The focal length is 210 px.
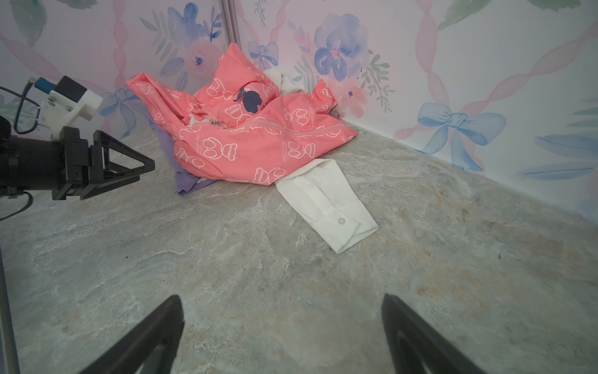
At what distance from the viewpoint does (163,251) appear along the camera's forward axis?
0.351 m

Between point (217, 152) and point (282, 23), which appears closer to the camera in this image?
point (217, 152)

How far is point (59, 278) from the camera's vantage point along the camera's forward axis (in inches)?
12.96

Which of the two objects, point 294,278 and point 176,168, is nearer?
point 294,278

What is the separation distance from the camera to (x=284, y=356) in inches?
10.12

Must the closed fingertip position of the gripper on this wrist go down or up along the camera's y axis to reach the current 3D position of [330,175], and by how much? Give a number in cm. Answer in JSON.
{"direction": "up", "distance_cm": 7.2}

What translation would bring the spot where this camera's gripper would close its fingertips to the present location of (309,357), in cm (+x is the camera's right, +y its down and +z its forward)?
(3.3, 14.5, 16.1)

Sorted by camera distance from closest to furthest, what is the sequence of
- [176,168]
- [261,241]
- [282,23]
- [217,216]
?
[261,241] < [217,216] < [176,168] < [282,23]

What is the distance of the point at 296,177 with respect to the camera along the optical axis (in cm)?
43.4

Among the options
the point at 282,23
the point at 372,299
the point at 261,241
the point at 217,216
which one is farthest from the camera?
the point at 282,23

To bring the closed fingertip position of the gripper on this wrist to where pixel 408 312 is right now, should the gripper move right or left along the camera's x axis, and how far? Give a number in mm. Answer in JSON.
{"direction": "right", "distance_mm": 47}

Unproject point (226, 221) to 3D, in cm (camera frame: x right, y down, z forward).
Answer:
(-10.5, 6.0, 38.5)

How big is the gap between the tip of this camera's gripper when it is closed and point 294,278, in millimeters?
236

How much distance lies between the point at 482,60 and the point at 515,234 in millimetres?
282

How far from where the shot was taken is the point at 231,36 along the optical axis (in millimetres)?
710

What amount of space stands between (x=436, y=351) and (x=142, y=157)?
0.379 metres

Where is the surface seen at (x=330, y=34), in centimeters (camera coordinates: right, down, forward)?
(11.7, -34.8, 51.1)

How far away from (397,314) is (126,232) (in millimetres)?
443

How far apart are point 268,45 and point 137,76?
377 mm

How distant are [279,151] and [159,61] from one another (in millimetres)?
479

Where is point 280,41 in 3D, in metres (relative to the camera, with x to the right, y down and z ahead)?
(-0.008, -0.400, 0.616)

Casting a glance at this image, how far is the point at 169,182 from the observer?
455mm

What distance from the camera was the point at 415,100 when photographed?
1.512 feet

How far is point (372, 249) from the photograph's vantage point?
0.340 metres

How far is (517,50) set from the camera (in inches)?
13.02

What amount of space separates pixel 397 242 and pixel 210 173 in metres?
0.355

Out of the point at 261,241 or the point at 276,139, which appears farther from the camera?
the point at 276,139
